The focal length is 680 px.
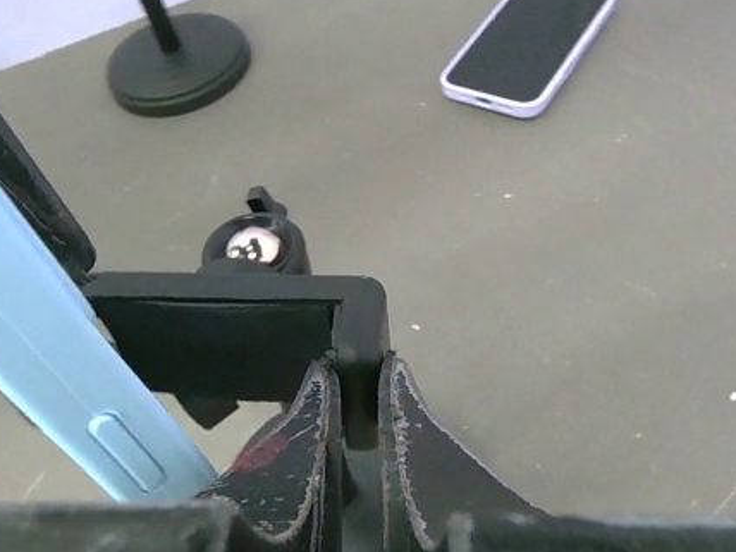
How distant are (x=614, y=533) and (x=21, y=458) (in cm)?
38.2

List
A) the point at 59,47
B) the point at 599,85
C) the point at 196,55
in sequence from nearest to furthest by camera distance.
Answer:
the point at 599,85 < the point at 196,55 < the point at 59,47

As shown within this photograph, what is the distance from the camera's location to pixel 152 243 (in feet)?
1.412

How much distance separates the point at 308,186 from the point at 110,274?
28.8 cm

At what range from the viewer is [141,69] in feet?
1.697

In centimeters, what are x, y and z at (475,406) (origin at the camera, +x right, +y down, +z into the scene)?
(5.3, 6.5, 33.1)

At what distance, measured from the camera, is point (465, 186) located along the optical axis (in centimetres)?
41.9

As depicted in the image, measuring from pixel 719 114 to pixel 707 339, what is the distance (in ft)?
0.564

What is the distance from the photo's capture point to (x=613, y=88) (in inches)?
17.75

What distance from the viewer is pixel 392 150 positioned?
448 millimetres

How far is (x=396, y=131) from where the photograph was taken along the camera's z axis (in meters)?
0.458

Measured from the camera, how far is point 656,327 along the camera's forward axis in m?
0.341

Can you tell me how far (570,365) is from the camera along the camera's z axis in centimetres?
33.6

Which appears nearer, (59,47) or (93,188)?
(93,188)

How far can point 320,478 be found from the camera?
0.286 feet

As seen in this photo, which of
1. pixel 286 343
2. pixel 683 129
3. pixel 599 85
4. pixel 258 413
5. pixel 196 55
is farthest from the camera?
pixel 196 55

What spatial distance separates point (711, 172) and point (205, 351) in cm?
34.9

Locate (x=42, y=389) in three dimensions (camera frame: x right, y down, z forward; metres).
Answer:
(-0.042, 0.015, 0.087)

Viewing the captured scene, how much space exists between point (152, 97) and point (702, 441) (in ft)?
1.387

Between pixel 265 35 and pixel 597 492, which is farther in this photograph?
pixel 265 35

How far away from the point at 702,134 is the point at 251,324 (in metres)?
0.367

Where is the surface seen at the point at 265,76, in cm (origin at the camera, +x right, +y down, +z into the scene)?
(-7.8, -15.2, 51.7)

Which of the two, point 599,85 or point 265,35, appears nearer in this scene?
point 599,85
